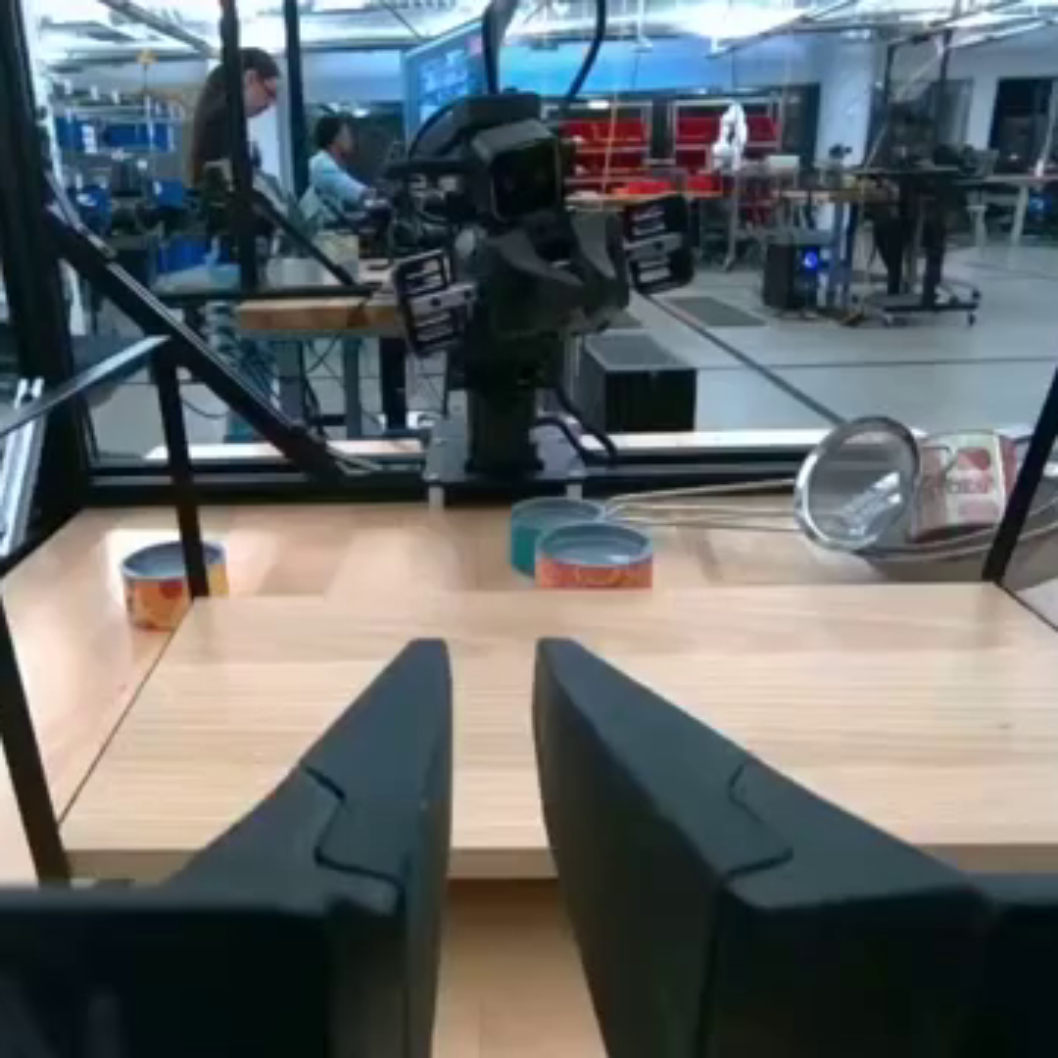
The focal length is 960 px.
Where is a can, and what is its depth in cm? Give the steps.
Pixel: (598, 556)
Edges: (539, 555), (650, 555)
Apparent size = 650 − 539 = 111 px
Physical size ≈ 5.8 cm
Distance from the camera = focal length × physical size ÷ apparent size = 960 × 5.8 ÷ 111 = 50.2 cm
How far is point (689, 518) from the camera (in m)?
0.709
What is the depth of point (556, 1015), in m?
0.297
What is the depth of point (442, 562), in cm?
65.2
